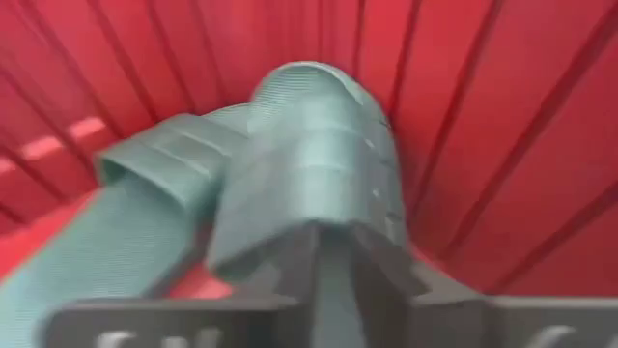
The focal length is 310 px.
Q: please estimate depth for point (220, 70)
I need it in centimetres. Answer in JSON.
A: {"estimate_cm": 27.2}
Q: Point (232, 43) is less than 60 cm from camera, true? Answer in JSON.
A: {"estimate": true}
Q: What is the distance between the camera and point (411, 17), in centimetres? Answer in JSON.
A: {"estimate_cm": 14.0}
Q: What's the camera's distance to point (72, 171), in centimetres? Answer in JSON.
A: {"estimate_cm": 24.9}
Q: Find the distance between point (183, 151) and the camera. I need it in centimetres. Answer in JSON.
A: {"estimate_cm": 21.6}
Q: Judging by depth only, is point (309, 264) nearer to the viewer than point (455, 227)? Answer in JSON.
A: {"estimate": true}
